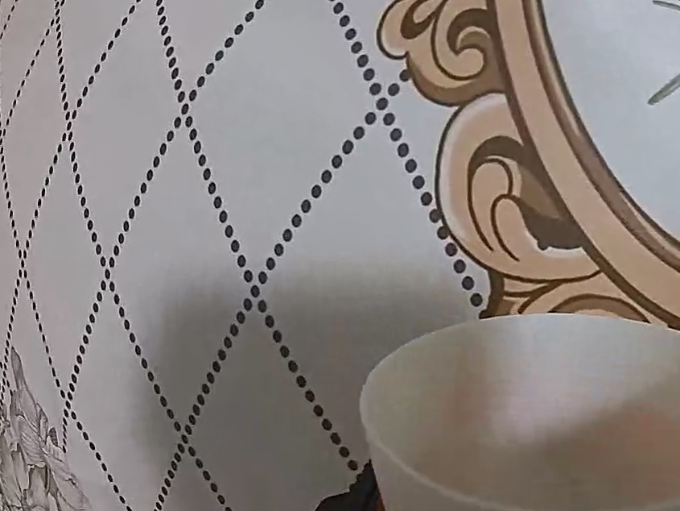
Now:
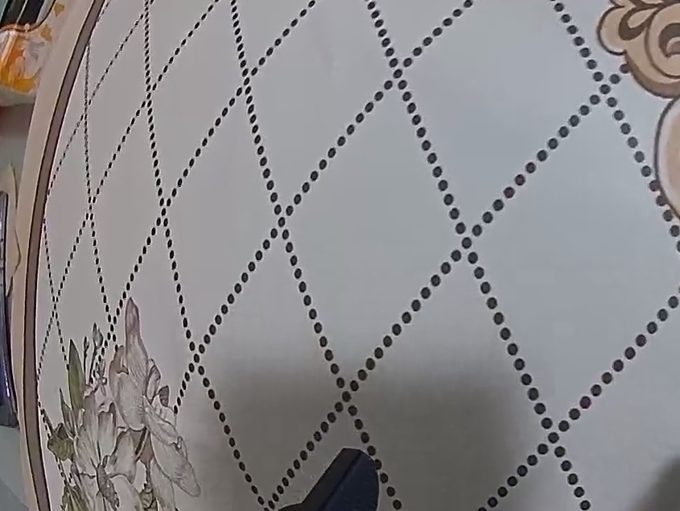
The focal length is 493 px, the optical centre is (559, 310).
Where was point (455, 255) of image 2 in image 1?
[247, 304]
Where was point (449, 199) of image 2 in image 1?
[235, 246]
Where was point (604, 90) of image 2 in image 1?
[381, 105]
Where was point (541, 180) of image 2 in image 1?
[317, 218]
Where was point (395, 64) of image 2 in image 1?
[182, 99]
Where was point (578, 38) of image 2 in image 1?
[356, 43]
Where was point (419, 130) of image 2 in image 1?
[205, 172]
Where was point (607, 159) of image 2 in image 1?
[383, 189]
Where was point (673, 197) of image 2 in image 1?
[456, 226]
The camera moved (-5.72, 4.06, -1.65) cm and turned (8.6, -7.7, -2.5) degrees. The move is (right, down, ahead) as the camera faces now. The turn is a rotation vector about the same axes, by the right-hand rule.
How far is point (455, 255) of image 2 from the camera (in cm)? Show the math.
Same point in image 1: (247, 304)
Lens distortion: too large to triangulate
Depth by eye ≈ 19.4 cm
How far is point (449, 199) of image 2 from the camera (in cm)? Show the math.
Same point in image 1: (235, 246)
Lens distortion: too large to triangulate
Depth by eye ≈ 19.4 cm
